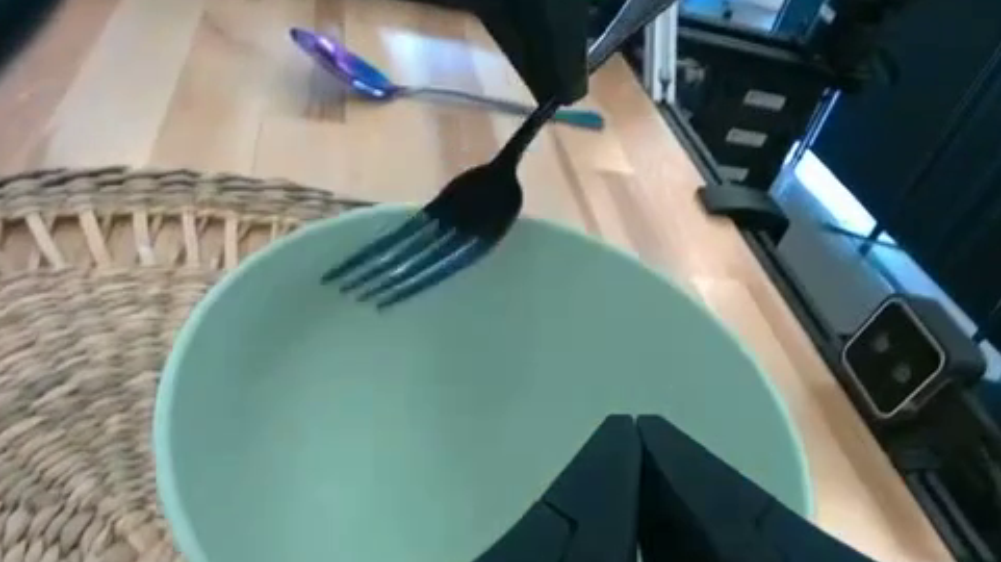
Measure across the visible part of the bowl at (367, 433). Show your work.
True span ≈ 15.7 cm
Opposite edges: (154, 441), (731, 333)
Apparent span = √((731 − 154)² + (441 − 333)²) = 587 px
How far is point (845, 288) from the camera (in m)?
2.167
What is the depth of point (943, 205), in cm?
218.3
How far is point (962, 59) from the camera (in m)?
2.109
